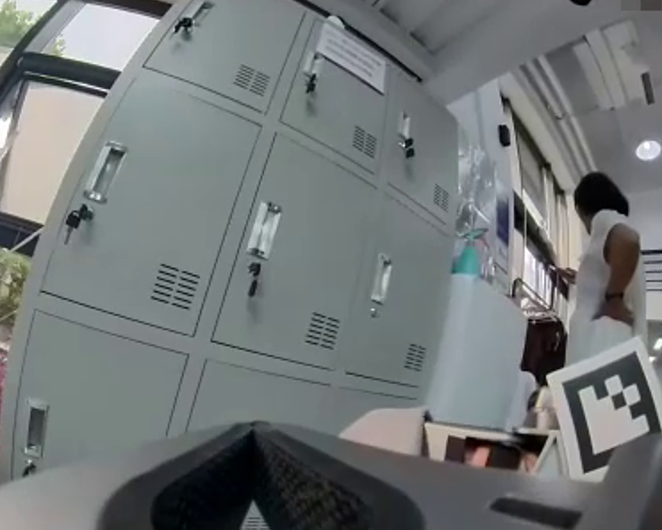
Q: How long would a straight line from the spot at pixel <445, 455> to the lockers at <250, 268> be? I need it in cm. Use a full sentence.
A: The distance from the spot at pixel <445, 455> to the lockers at <250, 268> is 37.6 centimeters.
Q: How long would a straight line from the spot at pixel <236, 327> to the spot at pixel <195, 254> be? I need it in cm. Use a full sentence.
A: The distance from the spot at pixel <236, 327> to the spot at pixel <195, 254> is 14.2 centimeters.
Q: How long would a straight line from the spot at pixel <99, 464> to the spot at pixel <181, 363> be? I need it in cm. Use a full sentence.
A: The distance from the spot at pixel <99, 464> to the spot at pixel <181, 363> is 37.3 centimeters.
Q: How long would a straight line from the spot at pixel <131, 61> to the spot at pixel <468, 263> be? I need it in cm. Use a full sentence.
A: The distance from the spot at pixel <131, 61> to the spot at pixel <468, 263> is 101.7 centimeters.
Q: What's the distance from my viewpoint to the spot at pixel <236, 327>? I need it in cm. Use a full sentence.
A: The spot at pixel <236, 327> is at a depth of 42.1 centimeters.
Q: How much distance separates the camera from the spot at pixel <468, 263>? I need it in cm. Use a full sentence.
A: The depth of the spot at pixel <468, 263> is 87.3 centimeters.
